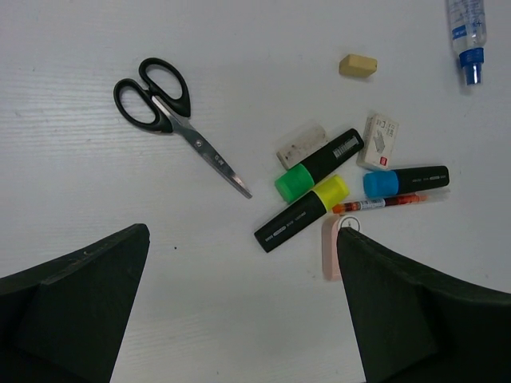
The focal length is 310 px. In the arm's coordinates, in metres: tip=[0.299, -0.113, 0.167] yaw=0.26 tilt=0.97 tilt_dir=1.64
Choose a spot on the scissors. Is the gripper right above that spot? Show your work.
Scissors: at (172, 112)
Where the gripper would land: (204, 223)
Gap right in the picture: about -0.032 m
Gap up in the picture: about 0.103 m
Picture right, in the arm's axes = (cos(yaw), sin(yaw)) = (cos(0.26), sin(0.26)) = (0.966, 0.257)
Picture up, in the arm's axes = (-sin(yaw), cos(yaw)) = (-0.257, 0.966)
Move = gap right * picture right + gap up * picture up = -0.032 * (0.966, 0.257) + 0.103 * (-0.257, 0.966) = (-0.057, 0.091) m
Target = tip + move = (0.299, -0.113) + (-0.057, 0.091) = (0.242, -0.022) m
Distance to move = sqrt((-0.057)^2 + 0.091^2) = 0.107 m
Lined up (within 0.02 m)? 0.107 >= 0.02, so no
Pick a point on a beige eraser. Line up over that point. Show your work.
Beige eraser: at (355, 65)
Where the gripper would land: (204, 223)
Gap right in the picture: about 0.146 m
Gap up in the picture: about 0.159 m
Picture right, in the arm's axes = (cos(yaw), sin(yaw)) = (cos(0.26), sin(0.26)) = (0.966, 0.257)
Picture up, in the arm's axes = (-sin(yaw), cos(yaw)) = (-0.257, 0.966)
Move = gap right * picture right + gap up * picture up = 0.146 * (0.966, 0.257) + 0.159 * (-0.257, 0.966) = (0.100, 0.191) m
Target = tip + move = (0.299, -0.113) + (0.100, 0.191) = (0.399, 0.078) m
Distance to move = sqrt(0.100^2 + 0.191^2) = 0.216 m
Lined up before the move (within 0.02 m)? 0.216 >= 0.02, so no
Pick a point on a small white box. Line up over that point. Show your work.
Small white box: at (375, 155)
Where the gripper would land: (204, 223)
Gap right in the picture: about 0.173 m
Gap up in the picture: about 0.069 m
Picture right, in the arm's axes = (cos(yaw), sin(yaw)) = (cos(0.26), sin(0.26)) = (0.966, 0.257)
Picture up, in the arm's axes = (-sin(yaw), cos(yaw)) = (-0.257, 0.966)
Move = gap right * picture right + gap up * picture up = 0.173 * (0.966, 0.257) + 0.069 * (-0.257, 0.966) = (0.149, 0.111) m
Target = tip + move = (0.299, -0.113) + (0.149, 0.111) = (0.448, -0.002) m
Distance to move = sqrt(0.149^2 + 0.111^2) = 0.186 m
Lined up before the move (within 0.02 m)? 0.186 >= 0.02, so no
